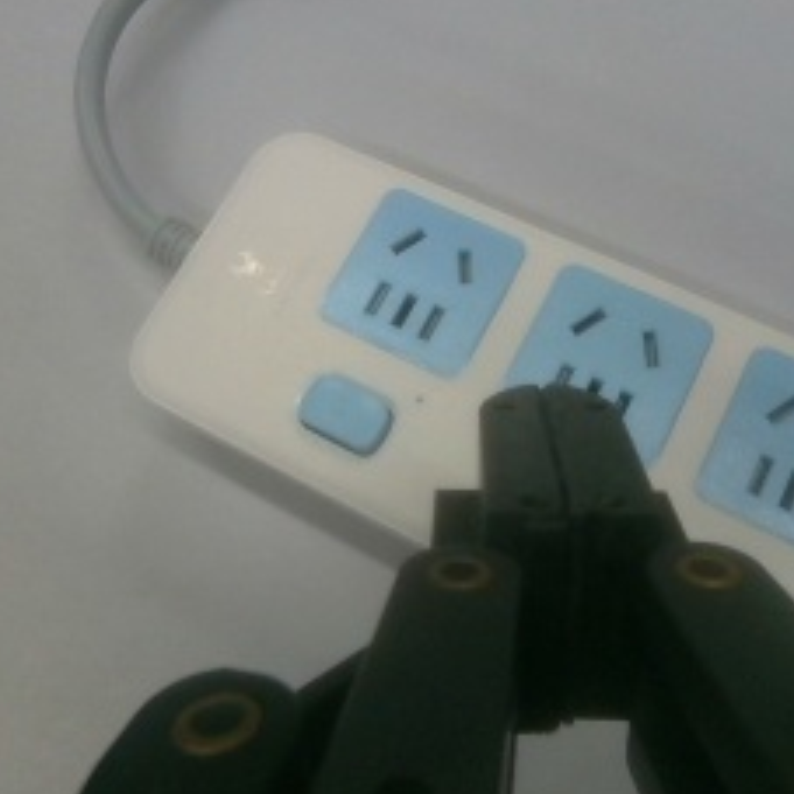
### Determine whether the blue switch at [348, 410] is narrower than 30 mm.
yes

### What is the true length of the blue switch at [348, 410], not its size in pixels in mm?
Around 19 mm, longest side.

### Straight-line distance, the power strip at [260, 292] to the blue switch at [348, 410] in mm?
Estimated: 33 mm.

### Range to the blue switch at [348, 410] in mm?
151 mm, roughly.

